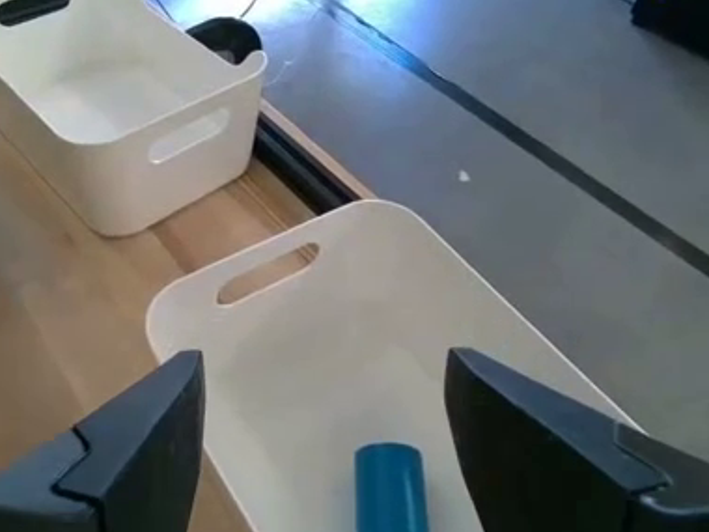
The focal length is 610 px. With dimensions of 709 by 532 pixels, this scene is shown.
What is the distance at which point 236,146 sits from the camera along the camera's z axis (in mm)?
389

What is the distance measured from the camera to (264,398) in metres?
0.31

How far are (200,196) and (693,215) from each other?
177.6 centimetres

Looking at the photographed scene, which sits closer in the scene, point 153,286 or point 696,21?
point 153,286

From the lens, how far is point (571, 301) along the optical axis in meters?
1.56

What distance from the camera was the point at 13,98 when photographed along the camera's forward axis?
327 millimetres

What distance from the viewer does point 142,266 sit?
356 millimetres

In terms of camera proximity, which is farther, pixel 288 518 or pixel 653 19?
pixel 653 19

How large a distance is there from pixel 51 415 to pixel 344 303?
6.45 inches

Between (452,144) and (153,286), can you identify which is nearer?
(153,286)

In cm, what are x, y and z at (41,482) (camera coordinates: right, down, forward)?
(-3.2, 2.2, 5.8)

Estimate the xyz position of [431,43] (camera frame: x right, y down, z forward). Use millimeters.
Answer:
(277, -817, 2286)

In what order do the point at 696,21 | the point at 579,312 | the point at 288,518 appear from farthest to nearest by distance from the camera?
the point at 696,21
the point at 579,312
the point at 288,518

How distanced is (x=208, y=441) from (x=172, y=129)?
17.0 centimetres

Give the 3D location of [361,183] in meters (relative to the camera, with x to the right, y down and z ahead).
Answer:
(0.003, -0.055, 0.413)

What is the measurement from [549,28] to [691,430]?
1668 mm

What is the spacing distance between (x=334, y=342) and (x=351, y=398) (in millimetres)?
34

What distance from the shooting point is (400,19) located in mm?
2376

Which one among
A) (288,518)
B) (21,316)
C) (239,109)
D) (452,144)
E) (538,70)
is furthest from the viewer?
(538,70)

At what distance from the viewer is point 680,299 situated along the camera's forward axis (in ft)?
5.29

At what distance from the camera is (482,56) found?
89.19 inches

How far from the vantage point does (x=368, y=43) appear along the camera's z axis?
88.08 inches

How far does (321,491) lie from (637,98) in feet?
7.39
